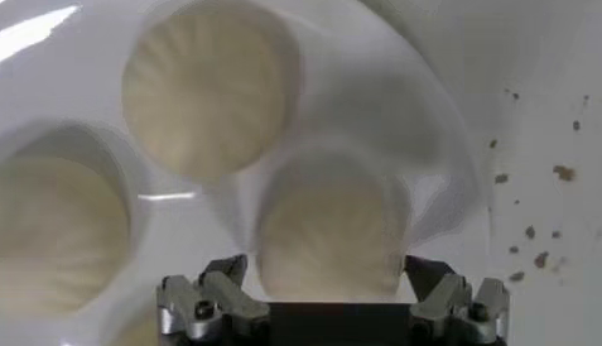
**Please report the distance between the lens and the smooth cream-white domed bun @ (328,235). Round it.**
I'd say 9 inches.

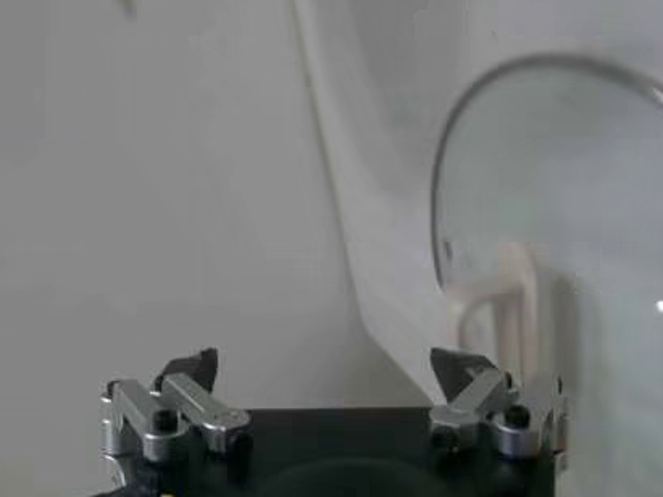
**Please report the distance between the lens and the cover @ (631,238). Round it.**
I'd say 9 inches.

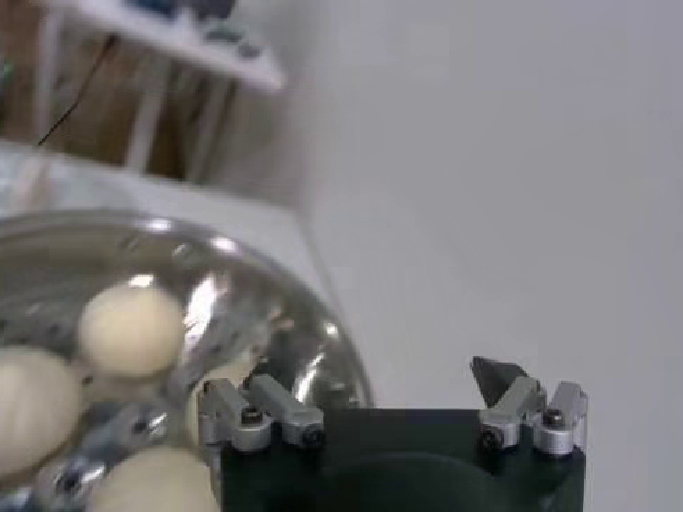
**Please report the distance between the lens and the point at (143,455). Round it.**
I'd say 11 inches.

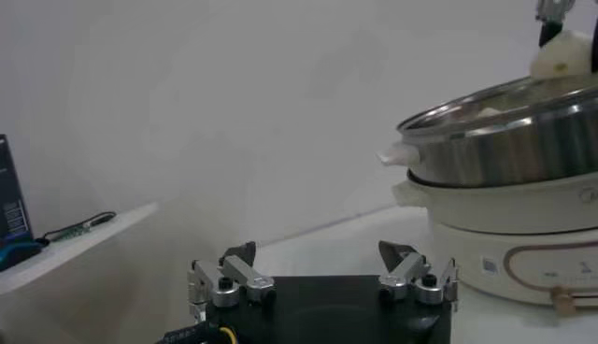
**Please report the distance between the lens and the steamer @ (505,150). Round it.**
I'd say 11 inches.

